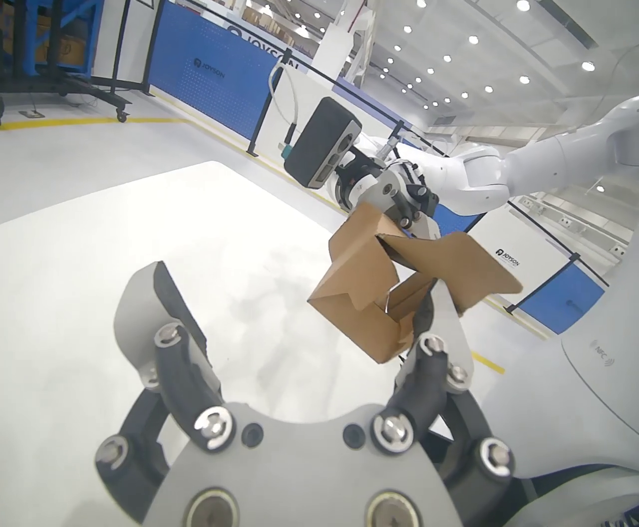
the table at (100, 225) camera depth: 0.318 meters
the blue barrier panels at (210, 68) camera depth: 2.617 meters
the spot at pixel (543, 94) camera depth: 4.013 meters
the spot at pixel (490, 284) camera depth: 0.107 meters
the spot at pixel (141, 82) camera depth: 2.769 meters
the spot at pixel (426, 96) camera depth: 5.643 meters
